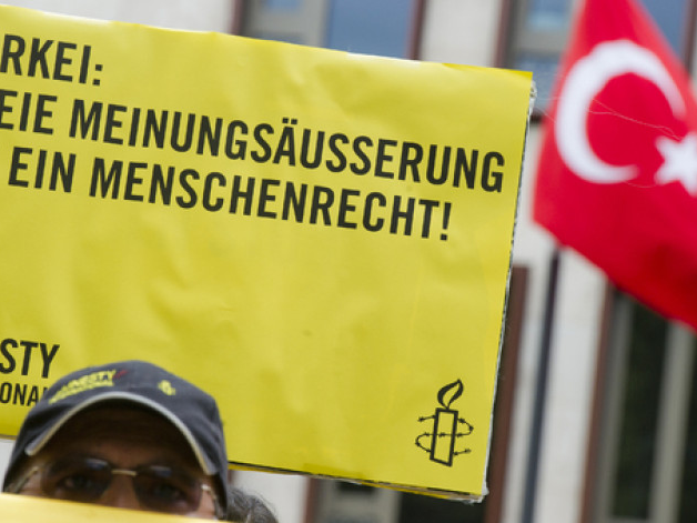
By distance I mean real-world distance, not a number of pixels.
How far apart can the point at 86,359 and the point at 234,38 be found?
75 cm

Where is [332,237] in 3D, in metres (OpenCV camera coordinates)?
(-0.03, -0.05, 2.93)

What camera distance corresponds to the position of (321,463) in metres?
2.81

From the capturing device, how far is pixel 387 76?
2.96 m

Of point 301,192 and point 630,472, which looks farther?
point 630,472

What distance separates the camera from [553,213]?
5.72 m

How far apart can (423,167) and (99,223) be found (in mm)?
696

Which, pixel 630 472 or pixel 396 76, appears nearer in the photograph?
pixel 396 76

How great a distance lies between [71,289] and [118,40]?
0.55 m

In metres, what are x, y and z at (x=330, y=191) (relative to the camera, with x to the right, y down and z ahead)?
(-0.04, -0.15, 2.95)

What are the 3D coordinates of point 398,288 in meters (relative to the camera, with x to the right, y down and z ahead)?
(0.11, 0.06, 2.90)

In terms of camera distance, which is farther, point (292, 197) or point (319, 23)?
point (319, 23)

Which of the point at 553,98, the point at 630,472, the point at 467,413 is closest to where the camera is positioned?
the point at 467,413

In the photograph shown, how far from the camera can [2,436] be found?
2844mm

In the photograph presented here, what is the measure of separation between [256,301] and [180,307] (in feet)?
0.53

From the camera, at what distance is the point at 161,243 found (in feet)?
9.59

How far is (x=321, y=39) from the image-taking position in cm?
901

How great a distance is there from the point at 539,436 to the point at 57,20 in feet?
11.1

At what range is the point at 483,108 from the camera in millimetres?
2960

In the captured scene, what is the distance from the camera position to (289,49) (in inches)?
117

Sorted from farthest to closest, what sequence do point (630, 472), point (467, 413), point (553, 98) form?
point (630, 472) → point (553, 98) → point (467, 413)

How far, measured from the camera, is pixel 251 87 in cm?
298

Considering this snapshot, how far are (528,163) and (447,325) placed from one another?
6.11 meters
